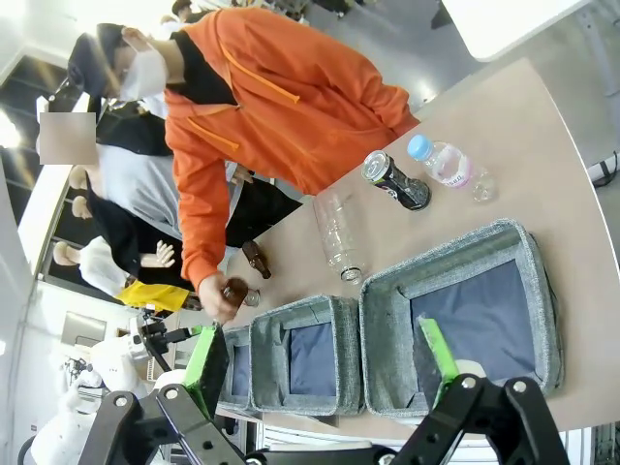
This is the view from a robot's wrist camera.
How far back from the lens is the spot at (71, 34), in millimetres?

3627 millimetres

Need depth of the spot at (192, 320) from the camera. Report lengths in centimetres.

228.5 centimetres

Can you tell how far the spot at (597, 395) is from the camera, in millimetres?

295 millimetres

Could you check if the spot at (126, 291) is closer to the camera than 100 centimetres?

no

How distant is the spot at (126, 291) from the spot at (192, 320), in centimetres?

50.2 centimetres

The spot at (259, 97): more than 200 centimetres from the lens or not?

no

